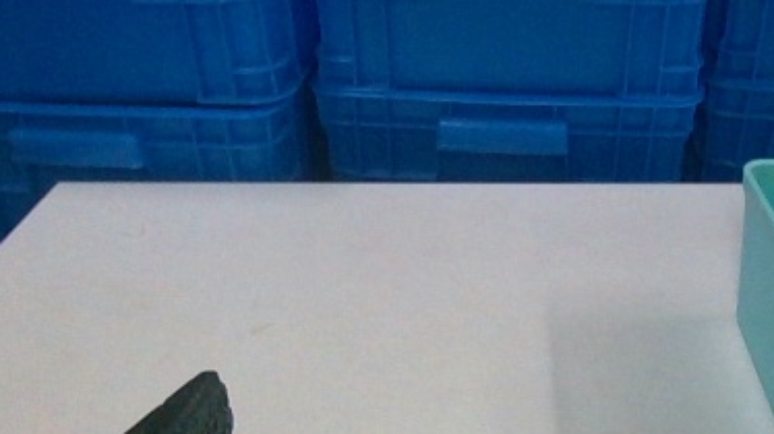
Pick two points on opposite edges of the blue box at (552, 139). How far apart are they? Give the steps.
Actual span ≈ 29.1 cm
Endpoints: (326, 133), (684, 143)
Apparent span = √((684 - 326)² + (143 - 133)²) = 358 px
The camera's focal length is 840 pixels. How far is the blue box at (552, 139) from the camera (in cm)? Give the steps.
Depth = focal length · actual span / apparent span = 840 · 29.1 / 358 = 68.3 cm
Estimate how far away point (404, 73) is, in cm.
65.6
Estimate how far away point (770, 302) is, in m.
0.419
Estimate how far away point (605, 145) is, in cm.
67.5
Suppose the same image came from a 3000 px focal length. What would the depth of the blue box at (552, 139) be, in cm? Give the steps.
Depth = focal length · actual span / apparent span = 3000 · 29.1 / 358 = 243.9 cm
